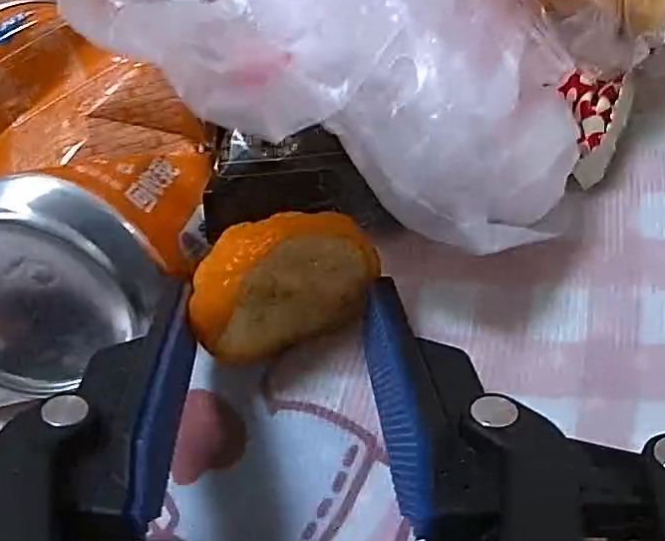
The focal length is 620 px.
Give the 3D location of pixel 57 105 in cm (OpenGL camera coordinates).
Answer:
(-6.6, 3.8, -13.3)

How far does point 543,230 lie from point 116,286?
0.092 meters

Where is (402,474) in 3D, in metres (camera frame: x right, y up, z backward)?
(0.011, -0.031, -0.089)

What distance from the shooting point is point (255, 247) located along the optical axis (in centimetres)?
11.1

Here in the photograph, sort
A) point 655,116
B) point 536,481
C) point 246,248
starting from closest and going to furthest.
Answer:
point 536,481 → point 246,248 → point 655,116

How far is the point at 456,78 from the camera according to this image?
0.319 ft

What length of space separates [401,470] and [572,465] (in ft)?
0.086

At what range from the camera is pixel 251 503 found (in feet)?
0.395

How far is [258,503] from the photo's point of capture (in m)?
0.120

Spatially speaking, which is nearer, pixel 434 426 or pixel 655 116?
pixel 434 426

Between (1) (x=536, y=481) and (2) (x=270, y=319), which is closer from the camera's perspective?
(1) (x=536, y=481)

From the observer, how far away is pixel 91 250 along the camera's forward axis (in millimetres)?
116

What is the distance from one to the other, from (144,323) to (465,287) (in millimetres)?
68

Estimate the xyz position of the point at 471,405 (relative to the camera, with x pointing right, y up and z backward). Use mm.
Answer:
(20, -20, -88)

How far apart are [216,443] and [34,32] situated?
109 mm

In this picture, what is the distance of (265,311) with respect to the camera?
119mm

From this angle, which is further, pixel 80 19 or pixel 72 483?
pixel 80 19

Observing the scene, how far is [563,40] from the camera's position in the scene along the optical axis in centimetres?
11.8

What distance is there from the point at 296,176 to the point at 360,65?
0.033 meters

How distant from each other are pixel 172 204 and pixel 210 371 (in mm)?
39

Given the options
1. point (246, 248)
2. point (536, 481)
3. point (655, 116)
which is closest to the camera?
point (536, 481)

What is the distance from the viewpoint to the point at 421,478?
7.9cm

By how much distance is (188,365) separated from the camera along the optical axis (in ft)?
0.360
